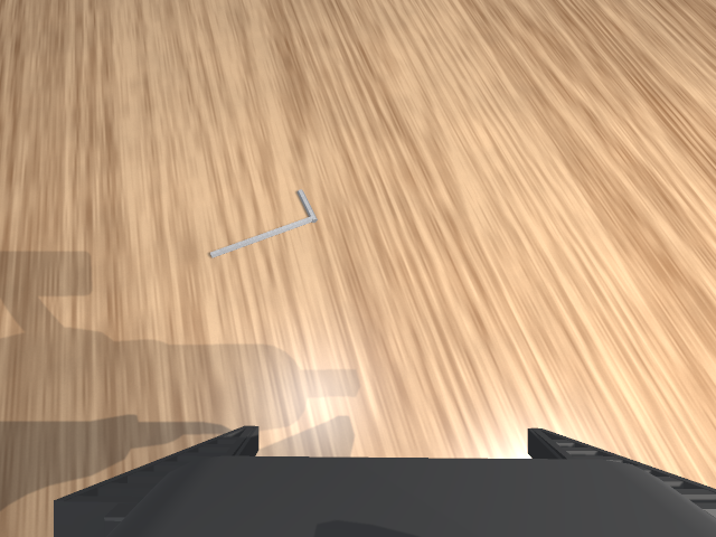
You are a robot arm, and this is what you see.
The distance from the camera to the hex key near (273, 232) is 280 mm.
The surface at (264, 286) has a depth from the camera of 266 mm.
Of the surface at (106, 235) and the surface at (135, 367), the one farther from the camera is the surface at (106, 235).
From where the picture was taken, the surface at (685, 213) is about 311 mm away.
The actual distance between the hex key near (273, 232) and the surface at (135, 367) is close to 119 mm.
